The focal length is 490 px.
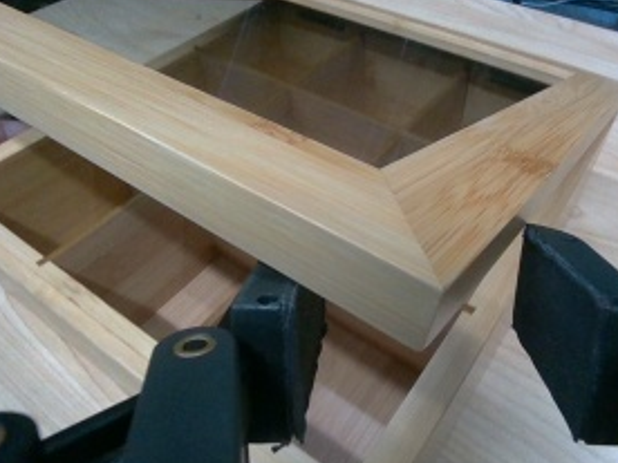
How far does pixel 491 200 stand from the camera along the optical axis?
3.83 inches

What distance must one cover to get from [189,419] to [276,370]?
21 mm

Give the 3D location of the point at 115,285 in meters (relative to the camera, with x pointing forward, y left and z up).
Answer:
(0.225, 0.084, -0.024)

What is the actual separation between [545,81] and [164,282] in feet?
0.716

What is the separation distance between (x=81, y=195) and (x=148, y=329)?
8.2 centimetres

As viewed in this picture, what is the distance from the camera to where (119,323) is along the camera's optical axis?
0.559 ft

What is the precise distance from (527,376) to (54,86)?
0.692ft

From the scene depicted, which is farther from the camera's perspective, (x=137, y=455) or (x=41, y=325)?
(x=41, y=325)

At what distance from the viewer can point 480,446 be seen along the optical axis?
7.77 inches

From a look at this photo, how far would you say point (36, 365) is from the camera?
250 mm

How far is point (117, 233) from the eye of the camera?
0.213 m

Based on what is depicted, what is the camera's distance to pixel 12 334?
0.863 ft

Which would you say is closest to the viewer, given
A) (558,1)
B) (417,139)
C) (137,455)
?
(137,455)

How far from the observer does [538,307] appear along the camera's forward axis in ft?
0.279

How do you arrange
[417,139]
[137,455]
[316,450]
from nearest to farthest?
1. [137,455]
2. [316,450]
3. [417,139]

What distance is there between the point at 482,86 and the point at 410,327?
220 mm

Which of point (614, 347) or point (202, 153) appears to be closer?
point (614, 347)

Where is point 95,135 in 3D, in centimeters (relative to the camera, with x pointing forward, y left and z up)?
(11.8, 4.8, 2.2)

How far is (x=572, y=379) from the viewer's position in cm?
7.4

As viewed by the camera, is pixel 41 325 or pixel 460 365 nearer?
pixel 460 365

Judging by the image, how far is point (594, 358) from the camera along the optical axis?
0.067m

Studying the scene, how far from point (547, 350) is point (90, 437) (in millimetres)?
72

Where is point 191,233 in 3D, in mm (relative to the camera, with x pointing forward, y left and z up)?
(250, 57, -1)
